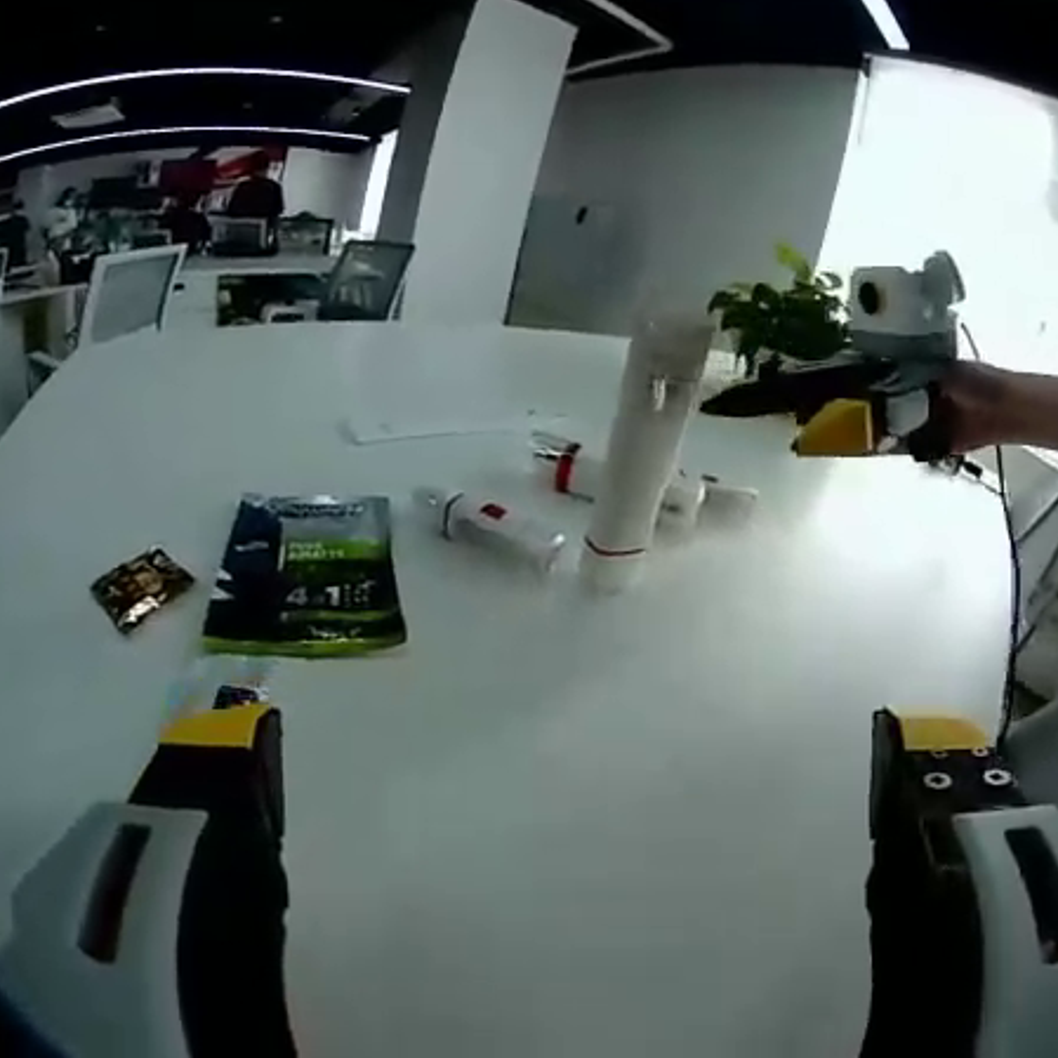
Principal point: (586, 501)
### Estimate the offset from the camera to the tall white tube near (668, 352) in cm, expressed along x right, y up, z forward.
4.8, 7.7, 26.4

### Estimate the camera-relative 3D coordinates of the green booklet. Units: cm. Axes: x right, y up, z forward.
-16.3, -5.7, 25.9

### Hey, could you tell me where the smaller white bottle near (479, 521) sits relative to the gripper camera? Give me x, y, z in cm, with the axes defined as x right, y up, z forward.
-6.8, -2.0, 32.9

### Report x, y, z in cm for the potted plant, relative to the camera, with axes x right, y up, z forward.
45.2, 35.4, 92.5

